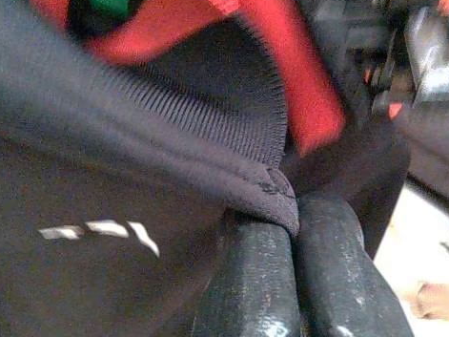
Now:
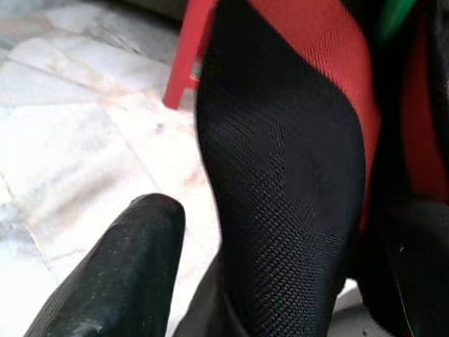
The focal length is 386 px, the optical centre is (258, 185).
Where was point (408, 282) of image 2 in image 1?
on the gripper
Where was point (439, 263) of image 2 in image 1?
on the gripper
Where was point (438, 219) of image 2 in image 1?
on the gripper
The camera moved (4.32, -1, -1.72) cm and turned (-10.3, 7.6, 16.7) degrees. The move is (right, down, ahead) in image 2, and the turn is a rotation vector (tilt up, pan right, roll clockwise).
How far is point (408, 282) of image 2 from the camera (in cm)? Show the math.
Same point in image 1: it moves with the camera, so can't triangulate
Depth by eye ~ 8.5 cm
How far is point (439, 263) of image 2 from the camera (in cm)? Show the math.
Same point in image 1: it moves with the camera, so can't triangulate
Depth by eye ~ 7.4 cm
